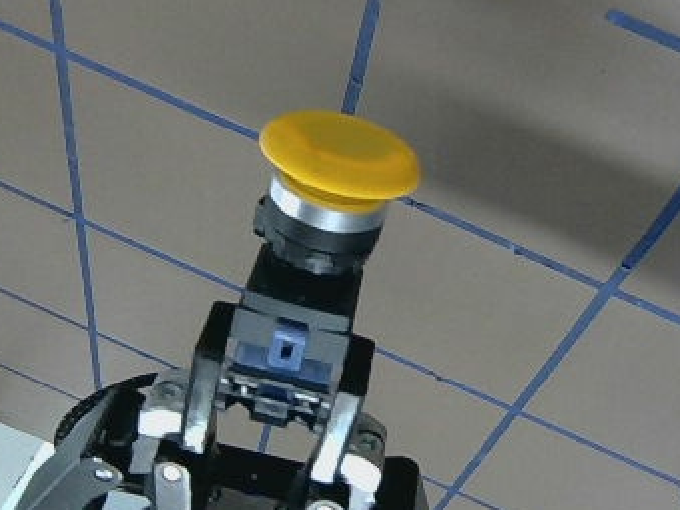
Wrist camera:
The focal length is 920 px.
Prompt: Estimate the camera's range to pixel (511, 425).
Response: 93.5 cm or so.

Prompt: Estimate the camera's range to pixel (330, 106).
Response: 67.7 cm or so.

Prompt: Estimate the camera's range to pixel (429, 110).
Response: 64.0 cm or so.

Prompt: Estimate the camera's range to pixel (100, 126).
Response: 81.0 cm or so.

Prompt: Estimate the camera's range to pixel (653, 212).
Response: 63.0 cm or so.

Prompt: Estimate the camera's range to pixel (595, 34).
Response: 53.8 cm or so.

